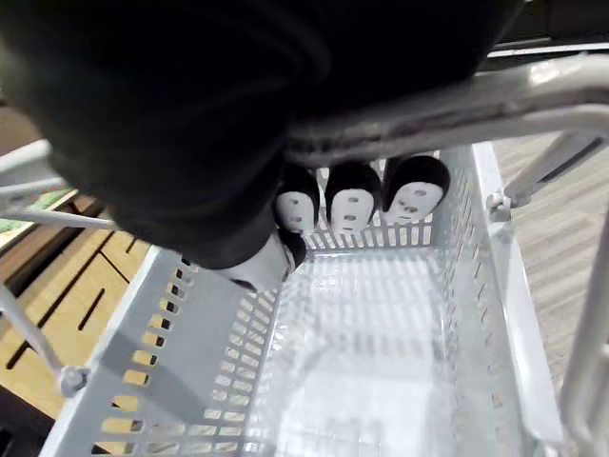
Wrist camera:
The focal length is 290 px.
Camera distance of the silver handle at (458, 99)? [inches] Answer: 2.0
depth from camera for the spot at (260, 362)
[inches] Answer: 12.9
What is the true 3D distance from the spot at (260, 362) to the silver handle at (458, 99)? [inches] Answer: 13.0
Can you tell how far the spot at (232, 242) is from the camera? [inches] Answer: 2.8
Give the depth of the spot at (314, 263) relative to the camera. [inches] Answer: 15.4
